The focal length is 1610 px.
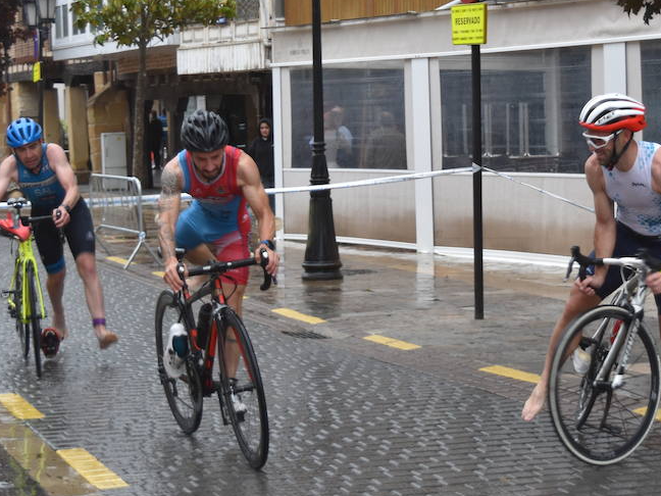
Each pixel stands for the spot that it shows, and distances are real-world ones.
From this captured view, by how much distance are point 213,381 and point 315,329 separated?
209 inches

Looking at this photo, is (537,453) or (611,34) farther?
(611,34)

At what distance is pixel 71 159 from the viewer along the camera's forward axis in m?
51.3

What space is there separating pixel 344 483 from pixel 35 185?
184 inches

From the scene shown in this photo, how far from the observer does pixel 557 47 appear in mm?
18669

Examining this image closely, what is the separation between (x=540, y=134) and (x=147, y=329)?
7.18 metres

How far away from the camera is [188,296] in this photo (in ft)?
27.6

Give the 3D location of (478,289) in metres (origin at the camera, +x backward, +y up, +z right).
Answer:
(-13.74, -0.35, 1.27)

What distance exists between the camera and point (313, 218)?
17685mm

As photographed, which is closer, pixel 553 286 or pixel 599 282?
pixel 599 282

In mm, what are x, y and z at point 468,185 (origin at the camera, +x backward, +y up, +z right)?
(-20411, 796, 1756)

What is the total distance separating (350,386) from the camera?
410 inches

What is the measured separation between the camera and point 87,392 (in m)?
10.2

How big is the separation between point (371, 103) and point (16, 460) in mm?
15012

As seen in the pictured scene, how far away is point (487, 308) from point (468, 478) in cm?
727

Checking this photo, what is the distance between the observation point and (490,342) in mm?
12412

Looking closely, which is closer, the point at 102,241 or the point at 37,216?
the point at 37,216

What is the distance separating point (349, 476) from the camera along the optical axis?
762cm

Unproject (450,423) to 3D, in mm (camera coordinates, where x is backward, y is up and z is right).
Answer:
(-8974, -972, 667)

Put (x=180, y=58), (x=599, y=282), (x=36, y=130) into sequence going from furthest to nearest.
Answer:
(x=180, y=58)
(x=36, y=130)
(x=599, y=282)

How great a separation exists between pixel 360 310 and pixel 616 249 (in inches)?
275

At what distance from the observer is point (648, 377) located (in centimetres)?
774

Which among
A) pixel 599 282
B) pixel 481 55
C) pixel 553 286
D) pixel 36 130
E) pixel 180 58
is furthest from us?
pixel 180 58
